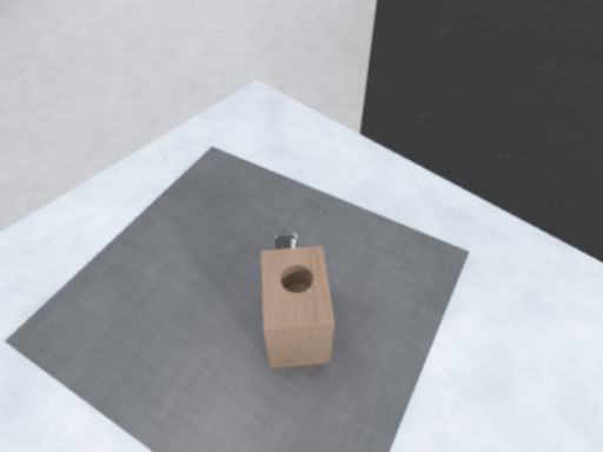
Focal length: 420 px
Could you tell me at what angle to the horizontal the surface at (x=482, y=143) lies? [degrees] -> 90°
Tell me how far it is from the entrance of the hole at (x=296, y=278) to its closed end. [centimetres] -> 2.6 centimeters
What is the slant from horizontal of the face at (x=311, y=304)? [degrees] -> 0°
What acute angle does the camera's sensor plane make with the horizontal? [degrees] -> 38°
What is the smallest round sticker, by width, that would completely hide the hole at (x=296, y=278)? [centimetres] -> 2.4 centimeters
